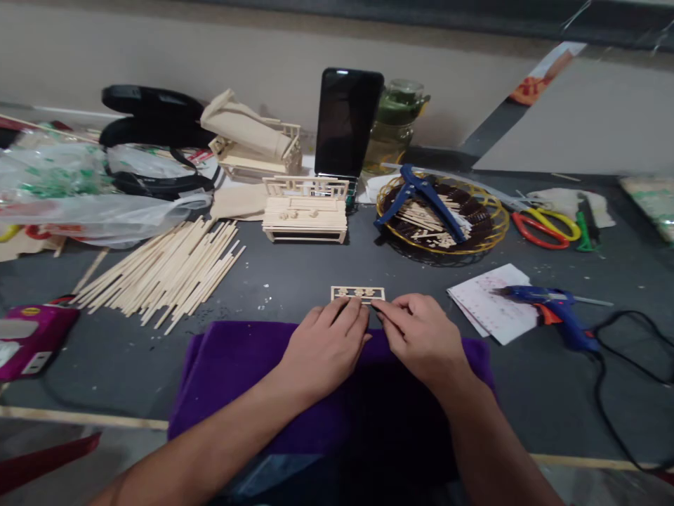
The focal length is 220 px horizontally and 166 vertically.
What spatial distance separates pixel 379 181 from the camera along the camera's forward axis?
39.9 centimetres

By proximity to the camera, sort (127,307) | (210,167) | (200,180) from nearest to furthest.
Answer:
(127,307)
(200,180)
(210,167)

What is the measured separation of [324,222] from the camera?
1.083 feet

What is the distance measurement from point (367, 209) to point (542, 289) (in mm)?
309

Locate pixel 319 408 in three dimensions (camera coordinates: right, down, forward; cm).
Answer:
(-1.9, 21.8, 23.1)

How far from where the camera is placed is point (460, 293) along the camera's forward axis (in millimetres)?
331

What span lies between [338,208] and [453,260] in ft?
0.720

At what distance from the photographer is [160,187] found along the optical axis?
1.082ft

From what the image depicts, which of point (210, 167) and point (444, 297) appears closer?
point (444, 297)

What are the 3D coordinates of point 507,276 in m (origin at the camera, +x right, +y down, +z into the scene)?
(0.271, 0.050, 0.362)

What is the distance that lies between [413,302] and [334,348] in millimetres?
118

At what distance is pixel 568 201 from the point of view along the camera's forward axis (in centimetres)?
43.6

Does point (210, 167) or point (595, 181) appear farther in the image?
point (595, 181)

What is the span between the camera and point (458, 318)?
32.1cm

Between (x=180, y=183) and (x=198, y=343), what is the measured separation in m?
0.311

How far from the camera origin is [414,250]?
37.3 centimetres

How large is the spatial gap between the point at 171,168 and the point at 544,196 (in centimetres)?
70.4

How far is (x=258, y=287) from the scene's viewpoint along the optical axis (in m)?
0.318

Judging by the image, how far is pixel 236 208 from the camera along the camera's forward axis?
37.6 cm

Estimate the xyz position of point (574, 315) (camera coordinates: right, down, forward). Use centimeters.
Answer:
(32.3, 11.2, 31.3)

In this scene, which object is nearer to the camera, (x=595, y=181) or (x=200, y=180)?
(x=200, y=180)

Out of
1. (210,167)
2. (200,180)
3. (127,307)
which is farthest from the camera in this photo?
(210,167)

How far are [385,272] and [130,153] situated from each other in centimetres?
52.4
